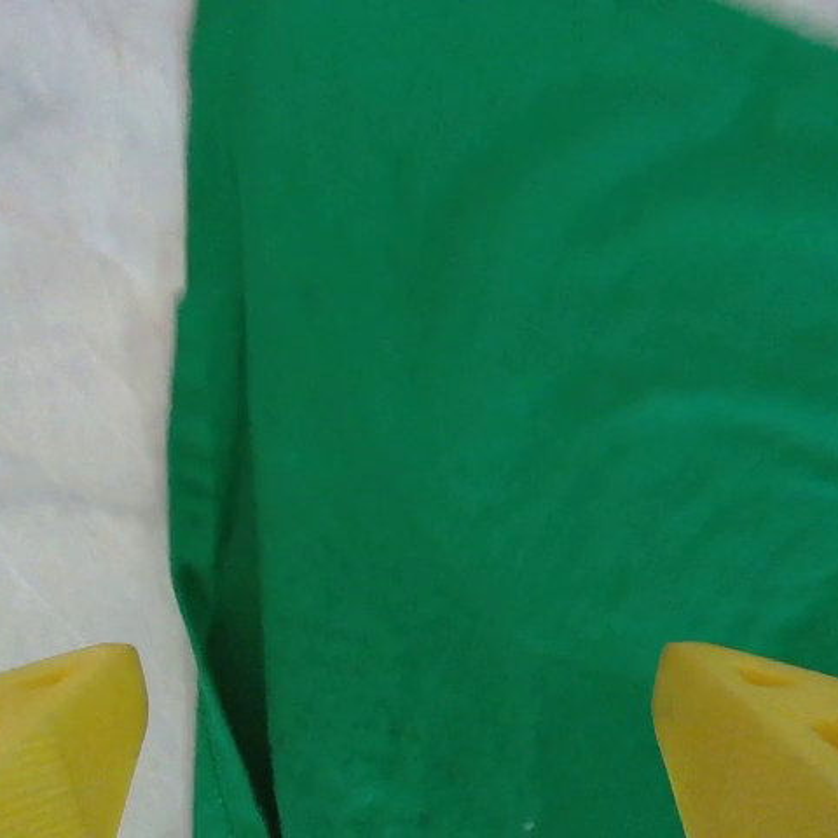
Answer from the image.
How far do I need to slide sideways to line up with the green cloth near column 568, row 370?

right: 0.052 m

